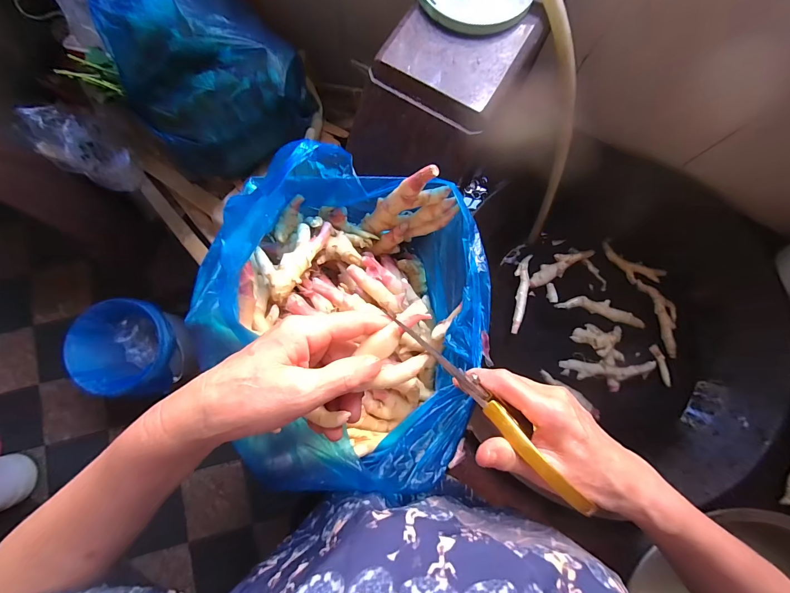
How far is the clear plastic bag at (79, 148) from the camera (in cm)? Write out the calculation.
Edges: (14, 112), (143, 176)
Physical size ≈ 41.1 cm
Size in pixels = sqrt((143 - 14)^2 + (176 - 112)^2) = 144 px
Focal length ≈ 350 px
Depth = focal length * physical size / size in pixels = 350 * 41.1 / 144 = 99.9 cm
